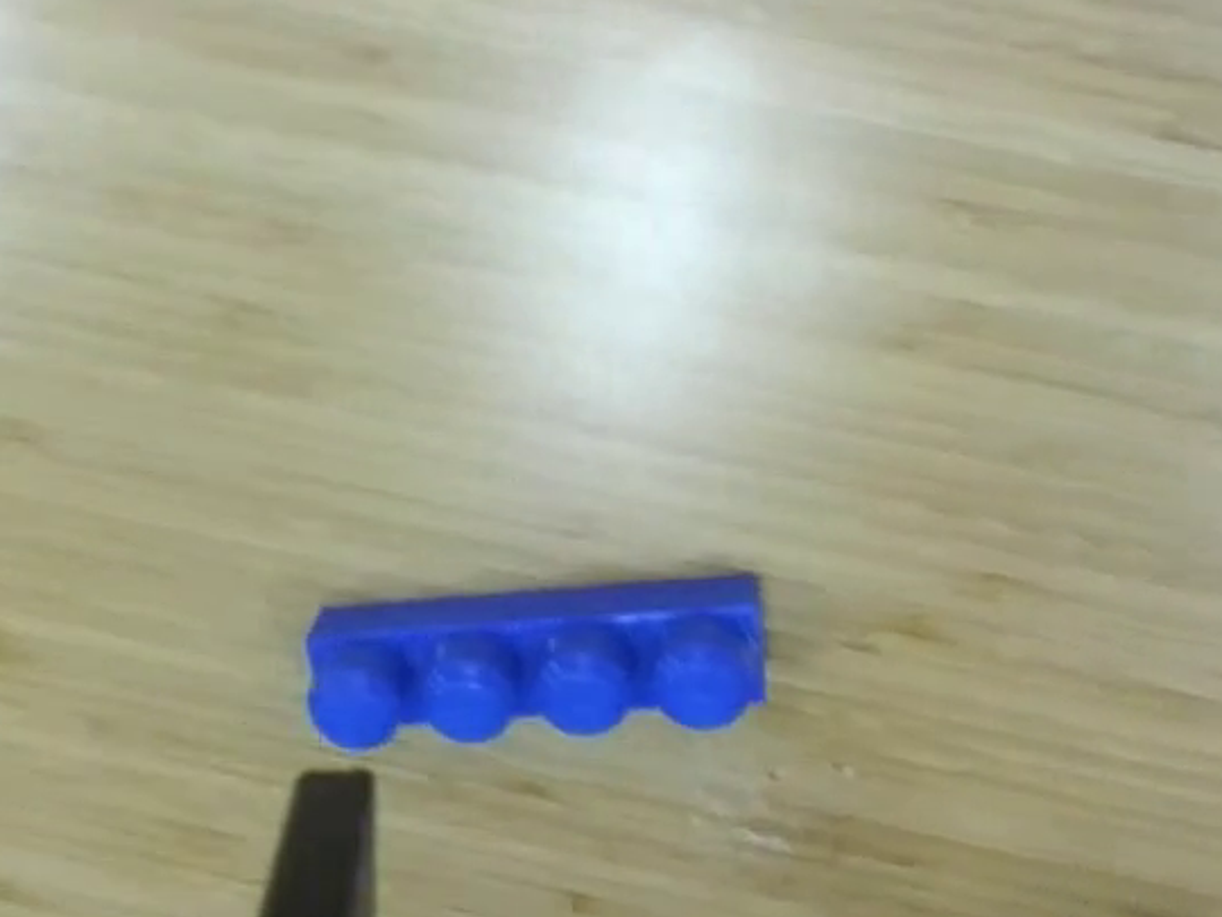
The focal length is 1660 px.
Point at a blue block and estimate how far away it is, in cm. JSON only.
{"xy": [562, 653], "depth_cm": 44.1}
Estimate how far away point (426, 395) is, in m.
0.45
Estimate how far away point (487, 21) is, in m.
0.40
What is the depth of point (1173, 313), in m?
0.41
